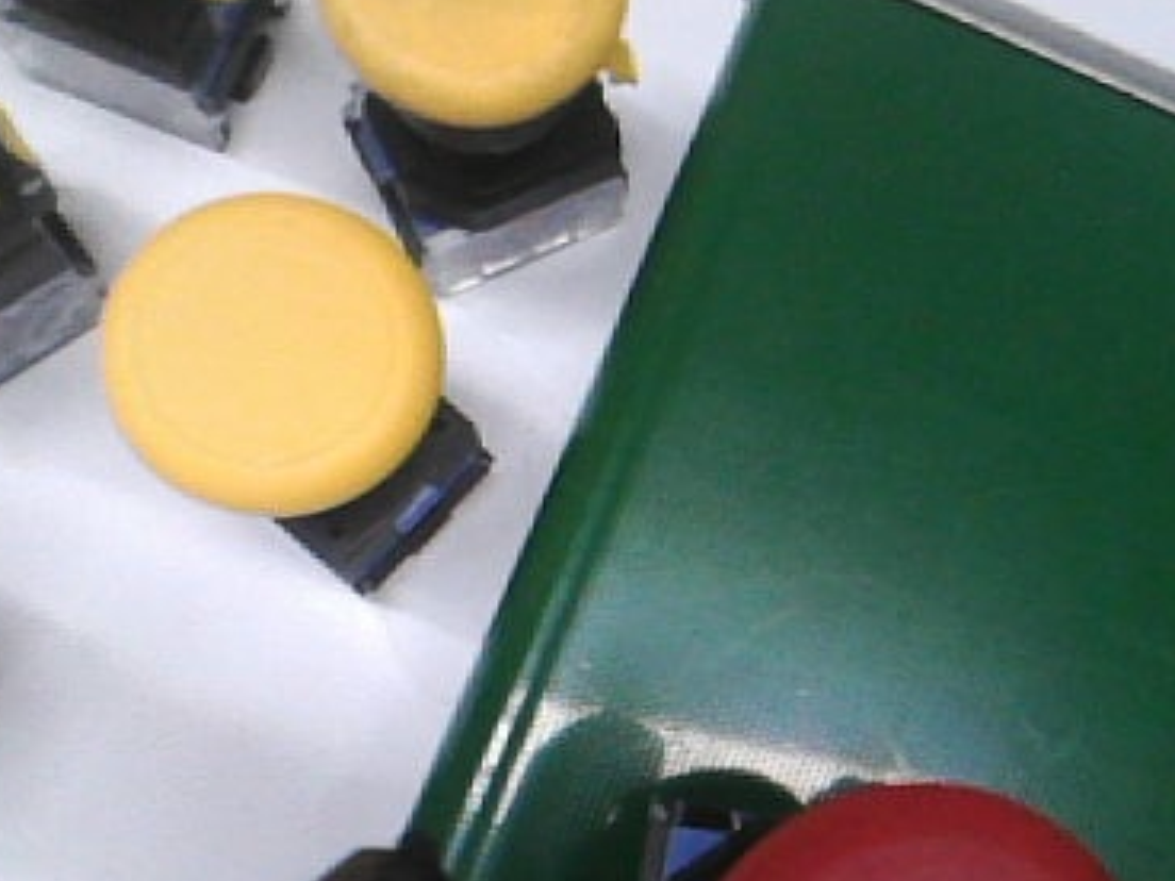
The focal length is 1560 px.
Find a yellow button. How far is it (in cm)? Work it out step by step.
Position in the image: (269, 330)
Edge pixels: (106, 355), (442, 355)
Span in the image = 442 - 106 = 336 px
Actual span ≈ 3.7 cm
Depth = focal length × actual span / span in the image = 1560 × 3.7 / 336 = 17.2 cm
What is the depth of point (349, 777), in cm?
24.7
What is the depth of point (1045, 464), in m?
0.202
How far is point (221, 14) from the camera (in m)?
0.231
